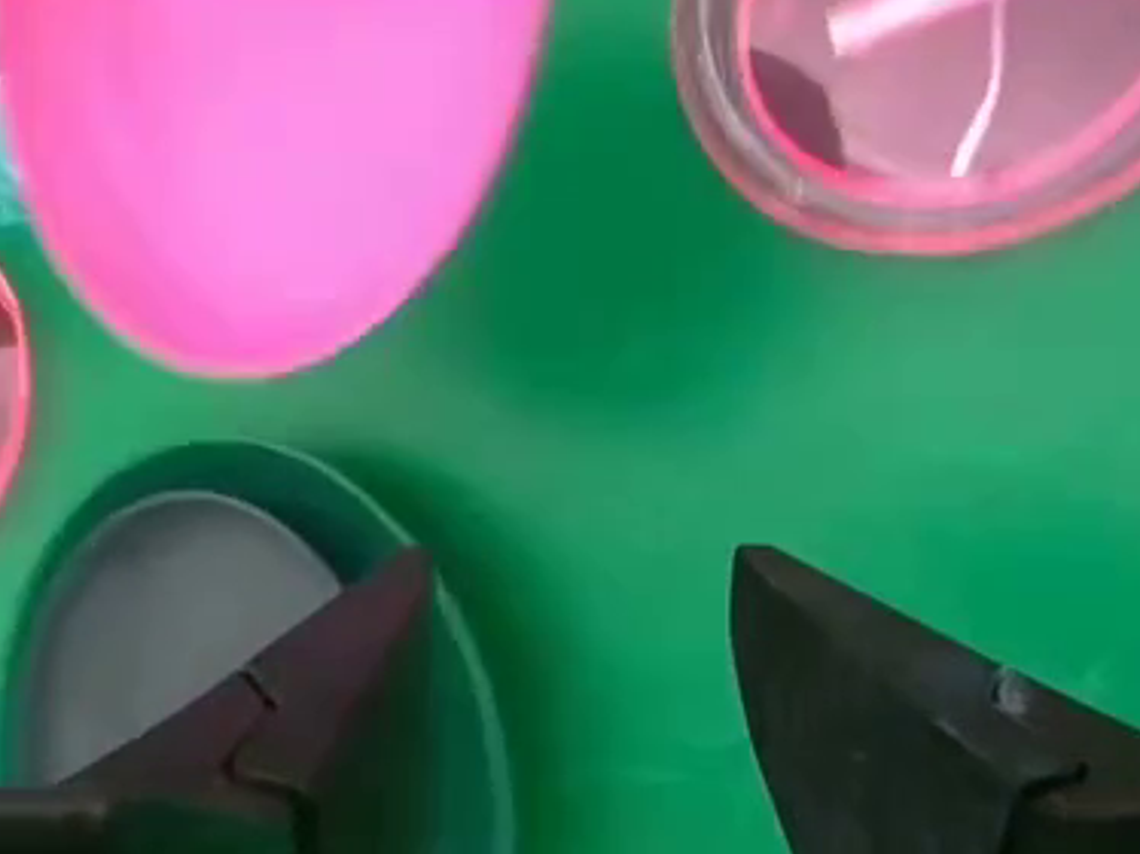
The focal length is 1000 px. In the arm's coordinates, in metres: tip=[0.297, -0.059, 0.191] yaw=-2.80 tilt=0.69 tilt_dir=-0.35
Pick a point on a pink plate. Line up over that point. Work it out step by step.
Pink plate: at (269, 13)
Spot straight below the gripper: (906, 517)
Error right in the image ≈ -0.128 m
Error up in the image ≈ 0.128 m
Image right, in the arm's axes = (cos(yaw), sin(yaw)) = (cos(-2.80), sin(-2.80)) = (-0.942, -0.335)
Image up, in the arm's axes = (-sin(yaw), cos(yaw)) = (0.335, -0.942)
Move = error right × image right + error up × image up = -0.128 × (-0.942, -0.335) + 0.128 × (0.335, -0.942) = (0.163, -0.078) m
New position = tip + move = (0.297, -0.059) + (0.163, -0.078) = (0.460, -0.137) m
Distance to move = √(0.163² + (-0.078)²) = 0.181 m
Lined up to begin with (within 0.02 m)? 0.181 ≥ 0.02, so no
